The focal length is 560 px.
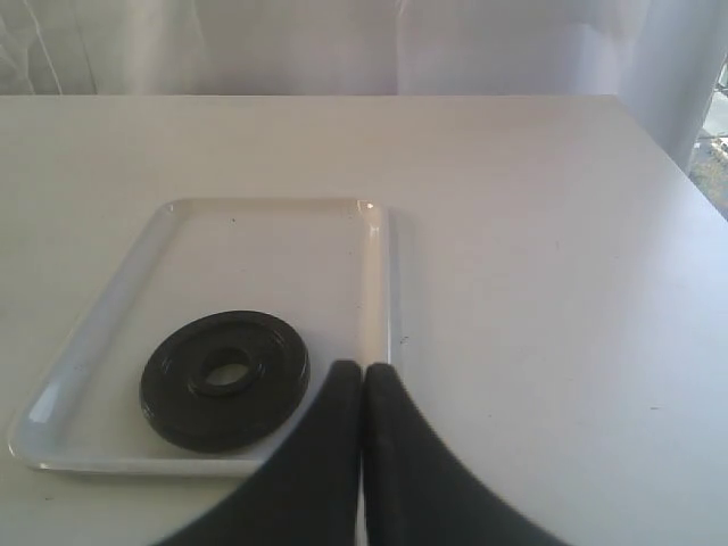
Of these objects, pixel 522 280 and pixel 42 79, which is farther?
pixel 42 79

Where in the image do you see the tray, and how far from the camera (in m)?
(273,245), 0.444 m

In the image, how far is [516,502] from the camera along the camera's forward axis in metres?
0.270

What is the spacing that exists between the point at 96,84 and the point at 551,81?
568 mm

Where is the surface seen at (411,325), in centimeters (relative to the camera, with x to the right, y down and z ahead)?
(3.2, 5.1, 36.8)

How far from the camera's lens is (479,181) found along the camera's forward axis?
20.36 inches

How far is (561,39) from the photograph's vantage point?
65.3 cm

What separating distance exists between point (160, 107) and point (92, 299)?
13.90 inches

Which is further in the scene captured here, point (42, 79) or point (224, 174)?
point (42, 79)

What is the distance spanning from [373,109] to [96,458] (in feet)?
1.574

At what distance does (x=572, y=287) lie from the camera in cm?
39.4

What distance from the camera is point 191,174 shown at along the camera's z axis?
0.546 meters

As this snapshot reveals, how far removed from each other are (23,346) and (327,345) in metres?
0.196

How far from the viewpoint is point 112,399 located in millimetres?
327

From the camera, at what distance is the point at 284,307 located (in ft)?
1.263

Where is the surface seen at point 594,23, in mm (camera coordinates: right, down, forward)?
(261, -255, 639)

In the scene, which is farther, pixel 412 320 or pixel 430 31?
pixel 430 31

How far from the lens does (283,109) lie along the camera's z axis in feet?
2.189

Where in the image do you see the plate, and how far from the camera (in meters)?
[224, 378], 0.334 meters
